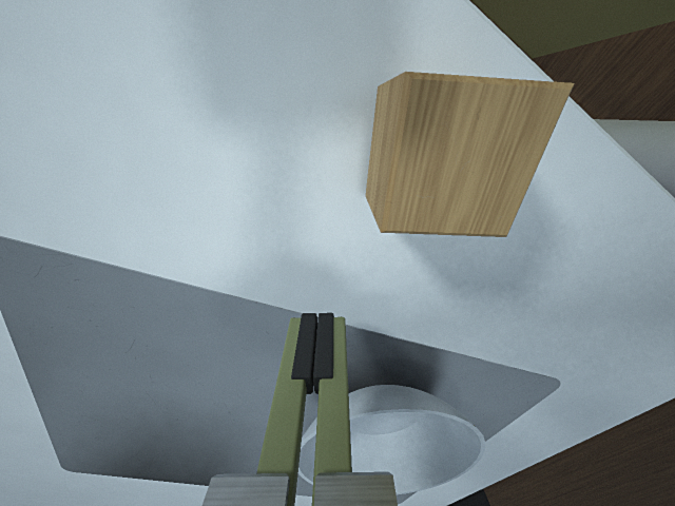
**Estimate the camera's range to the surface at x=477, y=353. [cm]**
Around 17.4 cm.

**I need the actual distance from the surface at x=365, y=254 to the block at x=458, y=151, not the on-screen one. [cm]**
Around 7.3 cm.

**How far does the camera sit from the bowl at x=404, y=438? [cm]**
Around 21.5 cm.

